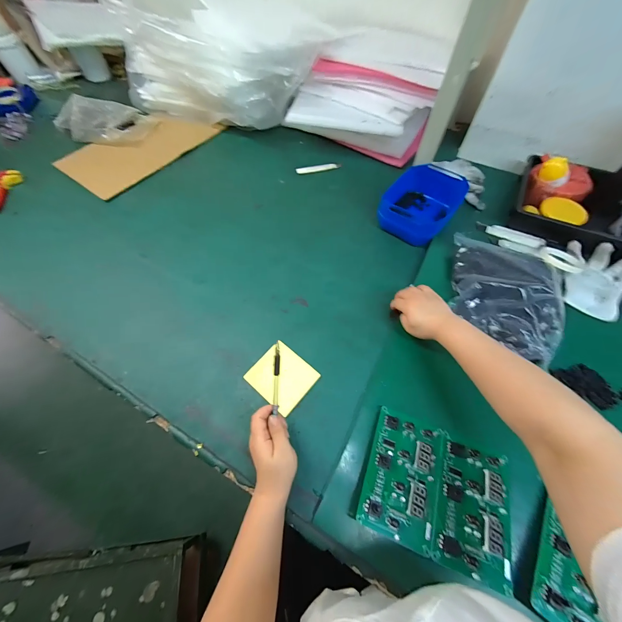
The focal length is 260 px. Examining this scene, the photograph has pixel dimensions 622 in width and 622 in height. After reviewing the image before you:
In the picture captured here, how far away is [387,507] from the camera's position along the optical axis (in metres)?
0.367

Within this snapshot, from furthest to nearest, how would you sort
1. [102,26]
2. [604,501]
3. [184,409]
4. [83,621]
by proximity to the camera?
[102,26], [83,621], [184,409], [604,501]

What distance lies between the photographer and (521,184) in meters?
0.630

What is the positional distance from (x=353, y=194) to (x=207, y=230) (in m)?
0.401

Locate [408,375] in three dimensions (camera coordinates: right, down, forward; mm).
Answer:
(182, 121, 495)

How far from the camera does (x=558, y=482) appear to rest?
26.4 cm

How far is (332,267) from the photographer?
604mm

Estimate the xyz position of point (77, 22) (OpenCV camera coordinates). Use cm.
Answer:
(-90.5, -111.8, 102.2)

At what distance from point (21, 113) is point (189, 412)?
4.434 ft

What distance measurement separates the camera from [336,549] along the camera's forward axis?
0.370 m

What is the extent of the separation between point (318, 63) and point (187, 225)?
576 millimetres

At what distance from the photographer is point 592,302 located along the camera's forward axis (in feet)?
1.792

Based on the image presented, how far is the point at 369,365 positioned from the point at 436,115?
56.4 cm

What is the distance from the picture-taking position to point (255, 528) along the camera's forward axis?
34.0 centimetres

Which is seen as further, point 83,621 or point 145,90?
point 145,90

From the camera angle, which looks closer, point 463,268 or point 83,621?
point 463,268

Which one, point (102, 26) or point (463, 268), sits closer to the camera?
point (463, 268)

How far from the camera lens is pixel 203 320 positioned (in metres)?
0.546

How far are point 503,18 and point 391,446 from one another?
1023 mm

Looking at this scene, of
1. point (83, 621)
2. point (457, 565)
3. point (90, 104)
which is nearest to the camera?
point (457, 565)

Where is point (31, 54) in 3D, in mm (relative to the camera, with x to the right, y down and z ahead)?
(-1164, -1070, 1097)

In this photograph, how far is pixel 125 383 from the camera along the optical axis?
49.0 centimetres

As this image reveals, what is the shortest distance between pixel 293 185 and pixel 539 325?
2.179 feet
